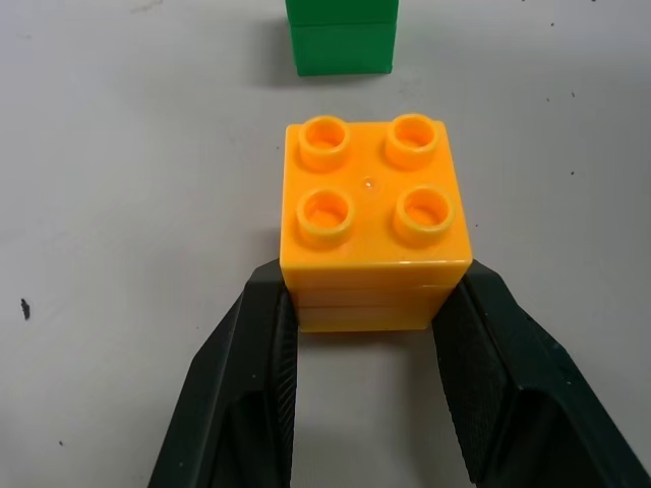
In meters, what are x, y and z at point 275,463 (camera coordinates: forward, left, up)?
(0.067, 0.008, -0.037)

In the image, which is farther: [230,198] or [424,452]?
[230,198]

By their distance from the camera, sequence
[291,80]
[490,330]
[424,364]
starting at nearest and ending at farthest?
[490,330] < [424,364] < [291,80]

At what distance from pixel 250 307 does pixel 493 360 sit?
0.042 meters

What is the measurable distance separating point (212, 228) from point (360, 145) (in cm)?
5.3

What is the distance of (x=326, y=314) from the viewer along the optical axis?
90mm

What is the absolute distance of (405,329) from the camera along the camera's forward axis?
0.300 ft

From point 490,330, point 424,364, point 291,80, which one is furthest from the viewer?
point 291,80

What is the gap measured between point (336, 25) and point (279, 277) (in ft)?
0.283

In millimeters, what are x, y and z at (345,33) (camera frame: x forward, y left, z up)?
(126, -6, 67)

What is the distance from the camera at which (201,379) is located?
6.3 cm

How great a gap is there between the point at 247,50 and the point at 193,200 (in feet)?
0.222

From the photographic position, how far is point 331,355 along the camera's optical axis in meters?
0.092

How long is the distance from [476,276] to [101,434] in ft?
0.304

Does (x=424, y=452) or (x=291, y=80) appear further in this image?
(x=291, y=80)

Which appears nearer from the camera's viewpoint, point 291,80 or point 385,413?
point 385,413

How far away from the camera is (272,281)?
0.080 metres

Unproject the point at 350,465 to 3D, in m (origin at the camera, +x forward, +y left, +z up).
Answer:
(0.084, -0.005, -0.047)

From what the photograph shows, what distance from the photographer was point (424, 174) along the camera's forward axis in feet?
0.262

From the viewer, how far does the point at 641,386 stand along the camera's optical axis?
0.087 meters

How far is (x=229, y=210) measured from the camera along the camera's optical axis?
11.7cm

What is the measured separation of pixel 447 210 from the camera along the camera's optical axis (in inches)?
2.81
